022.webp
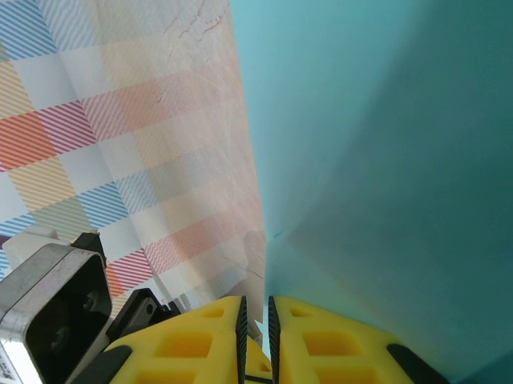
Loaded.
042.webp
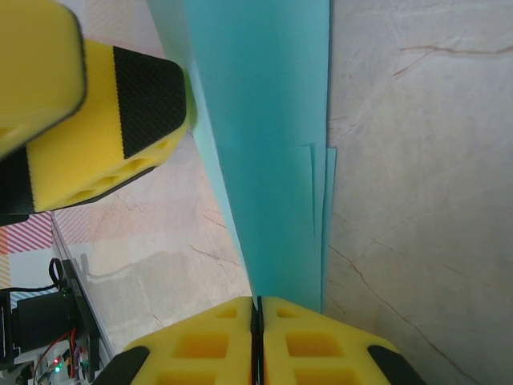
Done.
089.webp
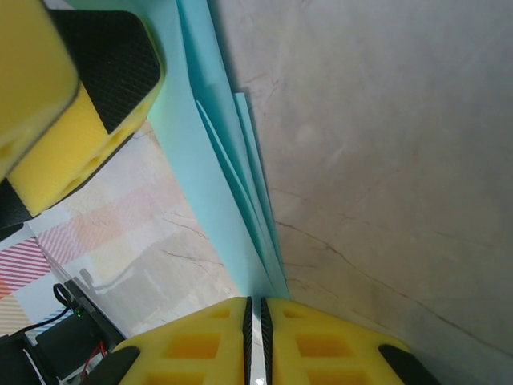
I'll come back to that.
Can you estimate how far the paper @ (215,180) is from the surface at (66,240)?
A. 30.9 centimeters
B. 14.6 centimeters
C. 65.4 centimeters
A.
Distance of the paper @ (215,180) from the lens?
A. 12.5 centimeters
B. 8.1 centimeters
B.
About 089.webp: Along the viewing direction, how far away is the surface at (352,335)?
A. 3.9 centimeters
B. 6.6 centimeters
B.
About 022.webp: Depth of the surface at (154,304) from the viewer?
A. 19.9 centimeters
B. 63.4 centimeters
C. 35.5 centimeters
A.
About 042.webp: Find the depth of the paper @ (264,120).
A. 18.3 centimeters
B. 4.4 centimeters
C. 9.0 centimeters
C.
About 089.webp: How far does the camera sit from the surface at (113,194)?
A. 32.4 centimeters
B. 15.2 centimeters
B.
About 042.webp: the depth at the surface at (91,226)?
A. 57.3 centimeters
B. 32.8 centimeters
B.
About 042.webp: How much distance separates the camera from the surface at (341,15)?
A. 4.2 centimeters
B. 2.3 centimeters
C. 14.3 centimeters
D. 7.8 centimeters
D.
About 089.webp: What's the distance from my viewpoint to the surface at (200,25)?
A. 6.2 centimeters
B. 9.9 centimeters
A.
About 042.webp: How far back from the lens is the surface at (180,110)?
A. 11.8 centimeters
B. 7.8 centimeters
B.
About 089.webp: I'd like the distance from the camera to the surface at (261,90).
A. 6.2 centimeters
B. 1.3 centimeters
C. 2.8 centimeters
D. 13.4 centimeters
A.
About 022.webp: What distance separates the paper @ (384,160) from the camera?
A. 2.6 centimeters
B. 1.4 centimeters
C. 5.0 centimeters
C.
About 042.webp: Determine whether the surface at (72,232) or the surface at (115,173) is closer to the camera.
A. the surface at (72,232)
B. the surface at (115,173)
B.
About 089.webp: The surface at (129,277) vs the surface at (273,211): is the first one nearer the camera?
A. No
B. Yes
A.
